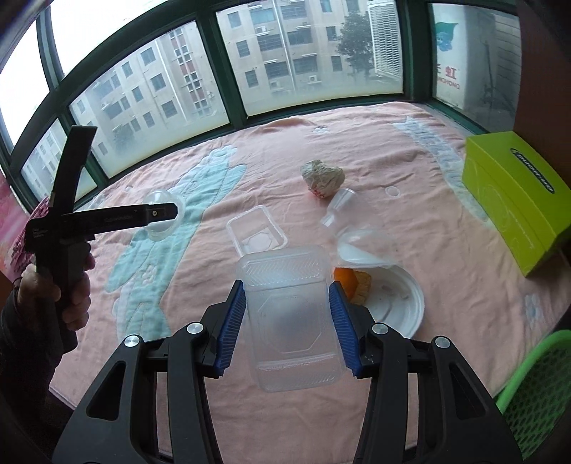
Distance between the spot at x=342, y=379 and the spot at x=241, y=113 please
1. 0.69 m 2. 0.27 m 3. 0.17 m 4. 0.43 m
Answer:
1. 0.69 m
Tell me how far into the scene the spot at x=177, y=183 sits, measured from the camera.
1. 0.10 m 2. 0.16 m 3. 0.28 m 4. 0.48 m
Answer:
4. 0.48 m
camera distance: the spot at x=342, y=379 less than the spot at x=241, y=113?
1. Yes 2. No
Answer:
1. Yes
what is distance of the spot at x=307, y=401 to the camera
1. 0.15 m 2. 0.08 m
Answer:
1. 0.15 m
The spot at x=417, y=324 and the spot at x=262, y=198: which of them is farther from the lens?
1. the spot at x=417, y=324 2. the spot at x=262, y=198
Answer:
2. the spot at x=262, y=198
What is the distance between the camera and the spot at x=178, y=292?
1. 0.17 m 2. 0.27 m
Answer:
2. 0.27 m
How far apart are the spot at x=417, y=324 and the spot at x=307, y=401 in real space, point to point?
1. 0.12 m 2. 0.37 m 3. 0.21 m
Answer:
1. 0.12 m
